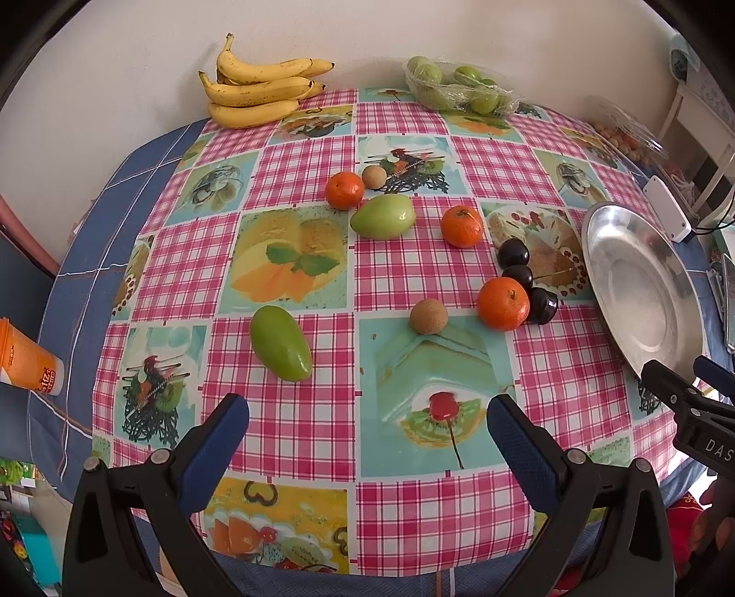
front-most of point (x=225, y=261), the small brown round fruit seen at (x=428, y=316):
the small brown round fruit seen at (x=428, y=316)
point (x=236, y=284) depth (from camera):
0.23 metres
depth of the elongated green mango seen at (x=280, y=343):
0.18 metres
